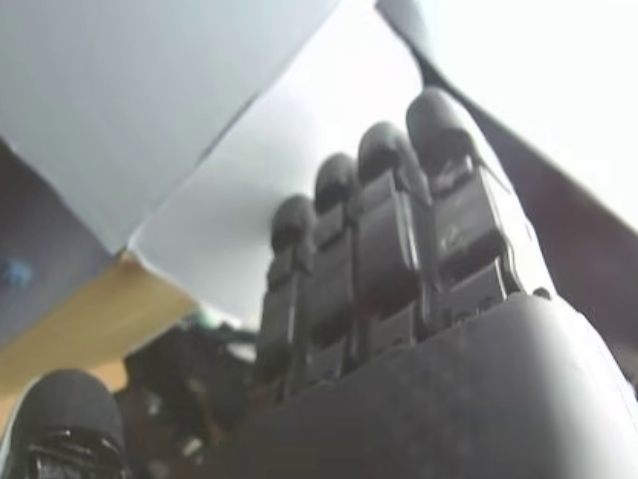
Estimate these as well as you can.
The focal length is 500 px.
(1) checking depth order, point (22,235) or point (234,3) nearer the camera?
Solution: Point (234,3) is in front.
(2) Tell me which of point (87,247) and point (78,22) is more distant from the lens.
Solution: Probably point (87,247).
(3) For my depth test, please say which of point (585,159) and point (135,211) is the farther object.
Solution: My answer is point (585,159).
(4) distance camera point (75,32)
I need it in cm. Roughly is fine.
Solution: Estimated at 20 centimetres.
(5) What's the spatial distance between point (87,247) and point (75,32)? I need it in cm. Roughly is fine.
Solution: They're about 35 centimetres apart.
